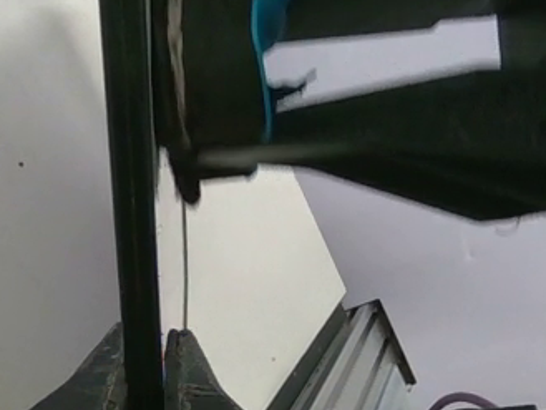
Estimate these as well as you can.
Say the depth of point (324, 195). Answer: 69.0cm
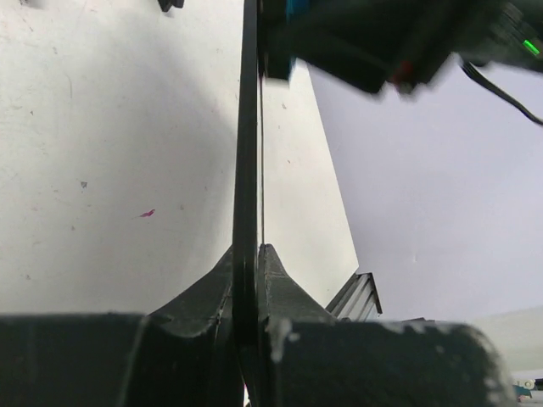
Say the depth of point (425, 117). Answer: 70.4cm
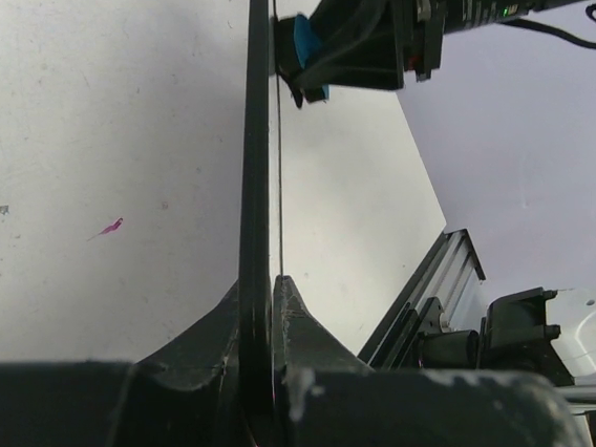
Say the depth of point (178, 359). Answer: 7.8cm
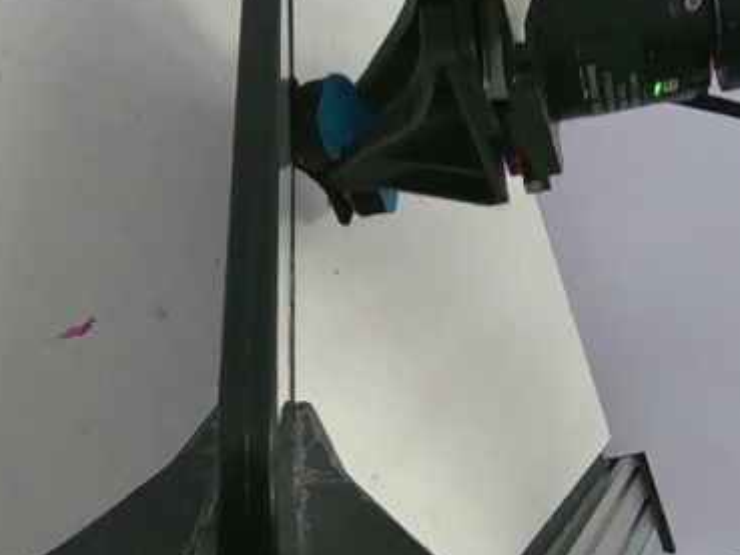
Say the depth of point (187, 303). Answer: 32.5cm
